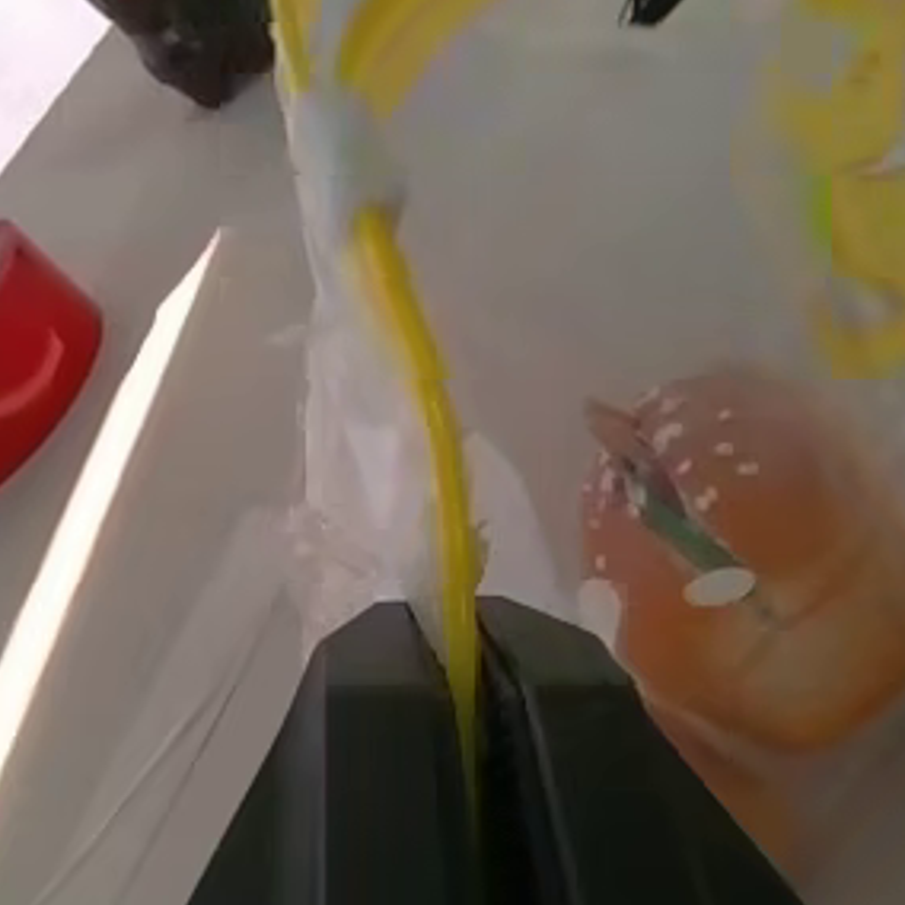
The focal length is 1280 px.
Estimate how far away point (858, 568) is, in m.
0.169
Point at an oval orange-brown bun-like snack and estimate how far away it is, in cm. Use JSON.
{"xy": [756, 578], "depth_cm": 16.8}
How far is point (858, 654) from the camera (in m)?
0.170
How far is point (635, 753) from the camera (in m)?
0.072
